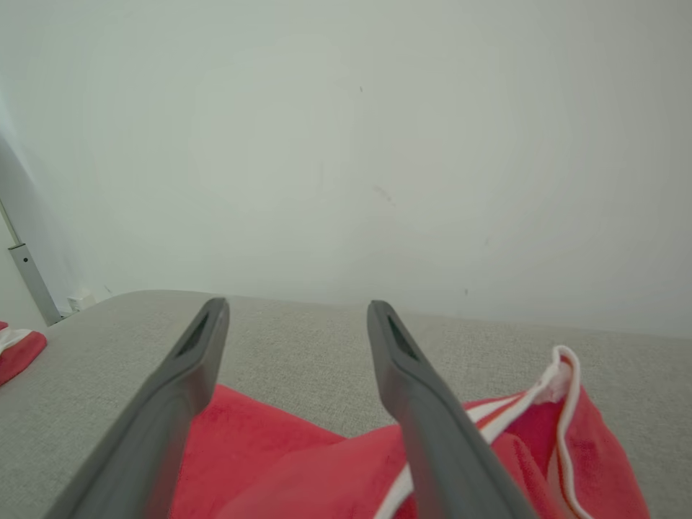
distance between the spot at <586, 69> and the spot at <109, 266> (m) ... 1.084
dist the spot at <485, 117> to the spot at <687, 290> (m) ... 0.349
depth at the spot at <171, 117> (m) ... 0.647
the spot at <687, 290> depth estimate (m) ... 0.499
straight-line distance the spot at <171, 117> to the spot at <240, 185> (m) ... 0.190
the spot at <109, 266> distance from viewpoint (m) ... 0.912
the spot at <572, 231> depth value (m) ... 0.514
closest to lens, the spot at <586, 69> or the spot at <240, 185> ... spot at <586, 69>
